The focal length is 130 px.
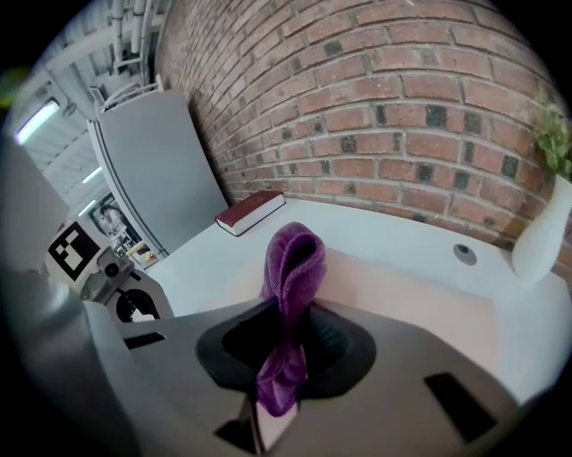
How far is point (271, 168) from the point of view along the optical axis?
0.514 m

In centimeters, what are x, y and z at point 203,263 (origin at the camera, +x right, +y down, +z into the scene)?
(-24.0, 9.7, 33.7)

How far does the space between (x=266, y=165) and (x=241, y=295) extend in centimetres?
48.6

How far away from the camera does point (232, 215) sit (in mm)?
425

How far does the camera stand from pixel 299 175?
17.47 inches

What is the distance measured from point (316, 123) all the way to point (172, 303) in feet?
1.923

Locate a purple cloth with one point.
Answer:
(292, 261)

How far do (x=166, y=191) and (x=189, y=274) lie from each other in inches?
23.44

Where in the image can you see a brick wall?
(383, 97)

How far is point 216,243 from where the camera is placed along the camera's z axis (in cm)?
40.1

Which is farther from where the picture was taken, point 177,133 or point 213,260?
point 177,133

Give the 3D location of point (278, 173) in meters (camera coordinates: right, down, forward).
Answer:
(-0.039, -0.221, 0.506)

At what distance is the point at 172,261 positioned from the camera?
1.266 ft

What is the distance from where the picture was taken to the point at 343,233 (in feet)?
0.977

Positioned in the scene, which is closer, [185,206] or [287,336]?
[287,336]

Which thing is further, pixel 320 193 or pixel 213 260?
pixel 320 193

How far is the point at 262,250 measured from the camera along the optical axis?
0.323m

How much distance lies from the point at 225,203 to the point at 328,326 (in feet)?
3.160

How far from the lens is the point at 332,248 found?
272 millimetres
